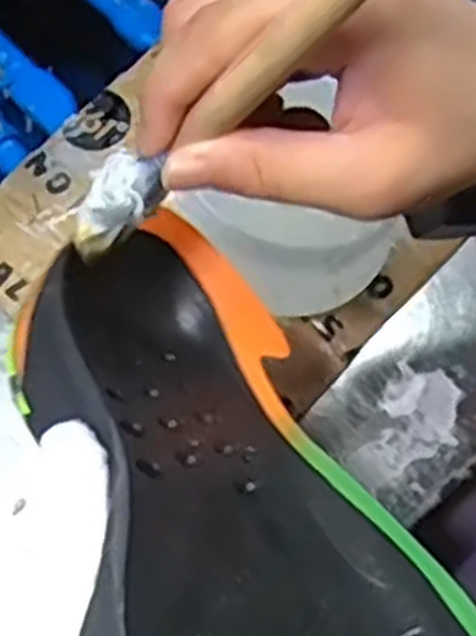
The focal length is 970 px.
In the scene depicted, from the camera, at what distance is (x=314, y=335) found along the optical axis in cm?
42.6

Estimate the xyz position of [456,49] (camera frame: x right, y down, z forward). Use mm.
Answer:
(52, -64, 241)

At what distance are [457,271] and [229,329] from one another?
165mm

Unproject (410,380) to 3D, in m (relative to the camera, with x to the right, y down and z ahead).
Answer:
(0.075, 0.028, 0.428)

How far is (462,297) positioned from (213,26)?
9.52 inches

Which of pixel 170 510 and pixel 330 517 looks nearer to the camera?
pixel 170 510

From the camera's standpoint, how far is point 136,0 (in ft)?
1.81

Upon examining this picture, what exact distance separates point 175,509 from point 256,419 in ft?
0.23

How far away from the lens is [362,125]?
0.25 meters

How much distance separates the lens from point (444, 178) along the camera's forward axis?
0.816 ft

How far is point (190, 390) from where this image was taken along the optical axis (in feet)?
1.03

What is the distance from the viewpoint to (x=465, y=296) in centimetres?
44.5

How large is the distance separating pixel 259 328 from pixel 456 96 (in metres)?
0.11

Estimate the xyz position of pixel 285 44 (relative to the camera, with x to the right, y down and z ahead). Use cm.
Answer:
(1.1, -6.2, 22.4)

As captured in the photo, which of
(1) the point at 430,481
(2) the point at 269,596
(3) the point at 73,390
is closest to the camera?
(2) the point at 269,596

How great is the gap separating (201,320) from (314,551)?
0.10 m

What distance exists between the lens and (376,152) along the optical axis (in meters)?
0.24

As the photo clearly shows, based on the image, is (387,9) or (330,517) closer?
(387,9)

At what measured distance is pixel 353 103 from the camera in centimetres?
25.1

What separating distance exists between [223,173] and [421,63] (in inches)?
2.19

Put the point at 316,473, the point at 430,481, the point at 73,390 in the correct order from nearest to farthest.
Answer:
1. the point at 73,390
2. the point at 316,473
3. the point at 430,481

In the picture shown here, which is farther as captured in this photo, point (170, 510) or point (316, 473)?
point (316, 473)

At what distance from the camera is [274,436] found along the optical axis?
0.975 feet
